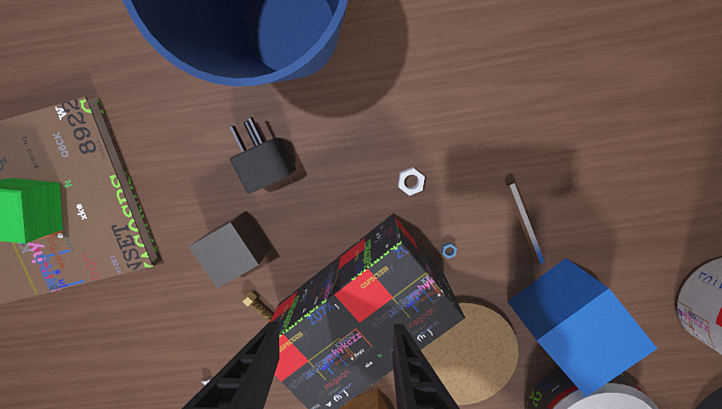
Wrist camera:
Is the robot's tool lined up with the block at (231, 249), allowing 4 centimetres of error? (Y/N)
N.
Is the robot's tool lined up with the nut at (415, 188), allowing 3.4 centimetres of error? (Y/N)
N.
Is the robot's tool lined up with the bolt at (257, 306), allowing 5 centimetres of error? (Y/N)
N.
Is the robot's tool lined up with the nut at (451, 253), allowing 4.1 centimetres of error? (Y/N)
N.
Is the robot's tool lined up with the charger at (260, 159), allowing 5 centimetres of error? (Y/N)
N.
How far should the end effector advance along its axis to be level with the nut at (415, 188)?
Roughly 4.7 inches.
